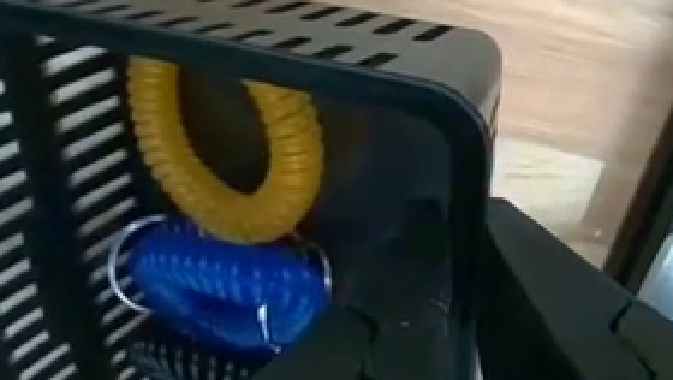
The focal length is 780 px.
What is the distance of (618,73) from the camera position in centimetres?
20.7

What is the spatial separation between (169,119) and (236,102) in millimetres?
15

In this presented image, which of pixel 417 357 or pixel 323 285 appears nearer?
pixel 417 357

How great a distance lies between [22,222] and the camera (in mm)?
167

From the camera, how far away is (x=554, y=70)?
20.6 centimetres

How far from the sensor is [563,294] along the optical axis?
3.05 inches

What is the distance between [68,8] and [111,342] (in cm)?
10.1

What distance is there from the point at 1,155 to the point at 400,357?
0.12 meters

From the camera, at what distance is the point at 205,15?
12.8 centimetres

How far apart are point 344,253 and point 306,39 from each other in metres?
0.08

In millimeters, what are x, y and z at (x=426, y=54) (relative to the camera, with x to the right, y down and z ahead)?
(14, -20, 115)

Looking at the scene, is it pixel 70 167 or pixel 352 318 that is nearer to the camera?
pixel 352 318

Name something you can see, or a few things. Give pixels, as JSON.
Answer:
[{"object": "blue ring", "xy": [215, 282]}, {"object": "yellow ring", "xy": [227, 140]}]

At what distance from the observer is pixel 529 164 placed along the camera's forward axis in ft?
0.71

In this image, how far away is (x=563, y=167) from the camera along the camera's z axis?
0.719ft

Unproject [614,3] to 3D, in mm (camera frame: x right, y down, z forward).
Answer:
(73, -49, 198)

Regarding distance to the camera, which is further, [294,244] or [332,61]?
[294,244]

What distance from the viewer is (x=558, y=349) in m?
0.07
